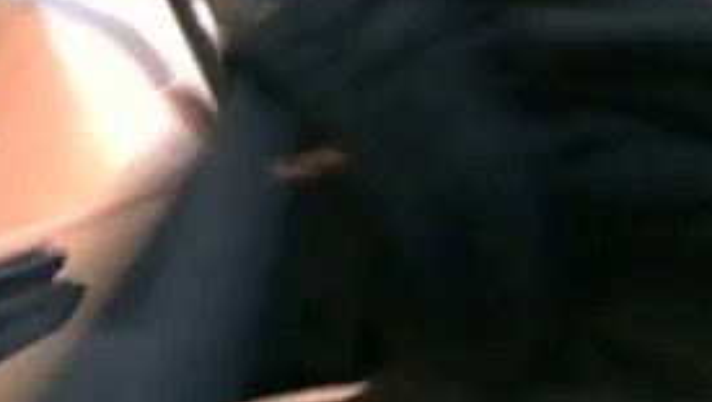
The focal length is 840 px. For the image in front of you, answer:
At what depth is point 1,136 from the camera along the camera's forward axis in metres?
1.471

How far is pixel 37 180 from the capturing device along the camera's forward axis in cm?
142.8

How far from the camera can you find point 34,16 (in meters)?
1.593

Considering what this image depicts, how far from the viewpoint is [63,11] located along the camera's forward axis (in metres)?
1.590
